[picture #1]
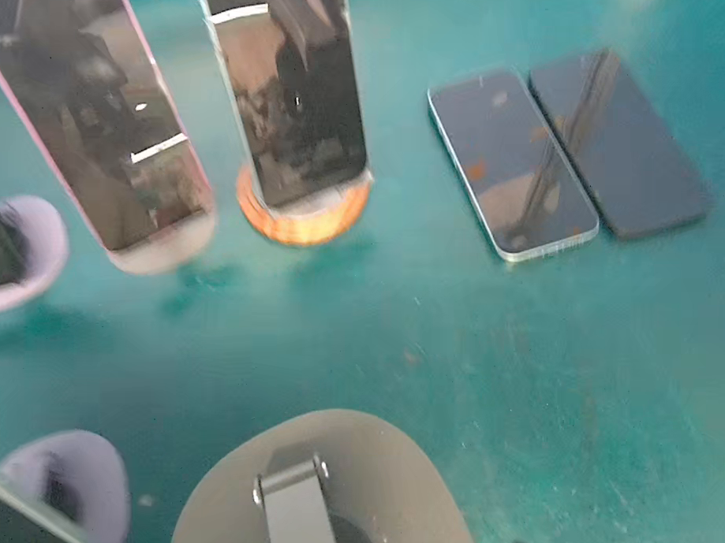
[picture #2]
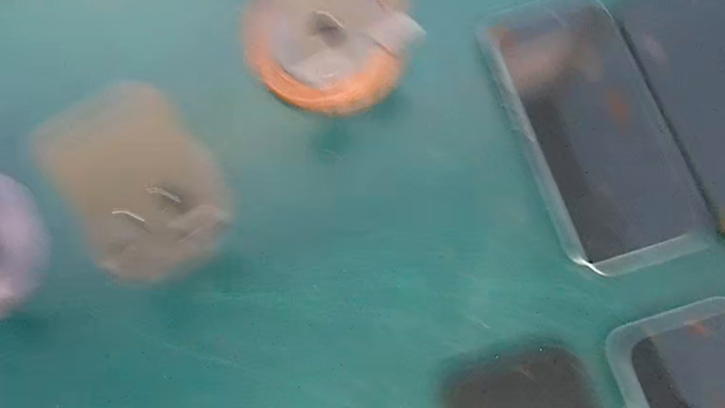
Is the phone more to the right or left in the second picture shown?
right
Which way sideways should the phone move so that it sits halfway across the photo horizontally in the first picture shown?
left
